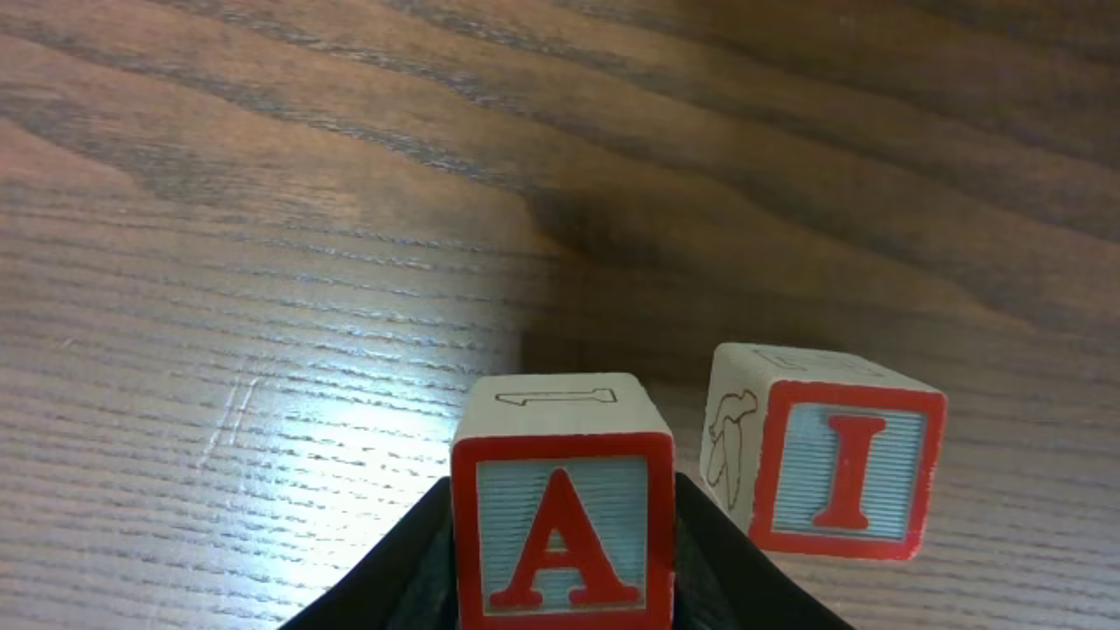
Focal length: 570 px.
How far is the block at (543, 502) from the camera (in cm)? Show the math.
Physical span ≈ 2.9 cm
Opposite edges: (452, 502), (672, 502)
Span in the image = 672 − 452 = 220 px
Distance = focal length × physical span ÷ span in the image = 570 × 2.9 ÷ 220 = 7.5 cm
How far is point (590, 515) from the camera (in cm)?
7.4
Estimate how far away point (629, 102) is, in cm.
11.4
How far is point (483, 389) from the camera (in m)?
0.097
